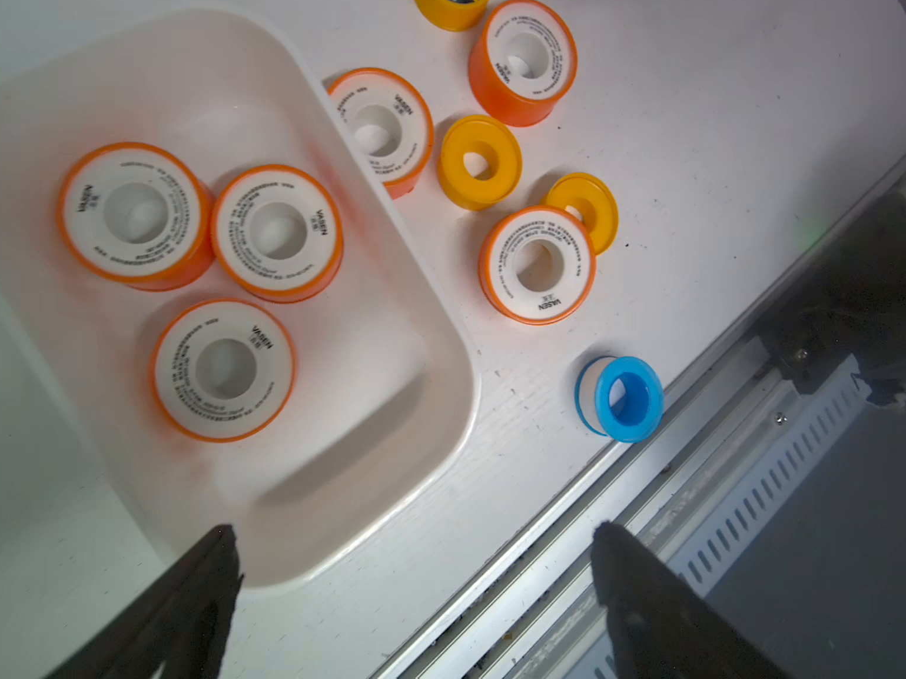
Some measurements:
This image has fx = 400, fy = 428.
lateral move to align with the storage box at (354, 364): 4.8 centimetres left
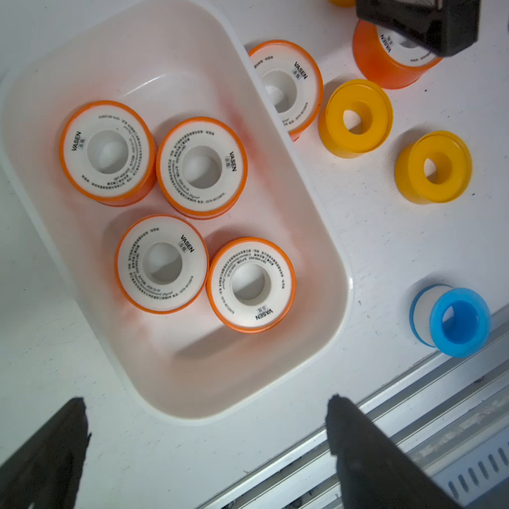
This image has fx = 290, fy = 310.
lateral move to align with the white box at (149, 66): 5.4 centimetres left
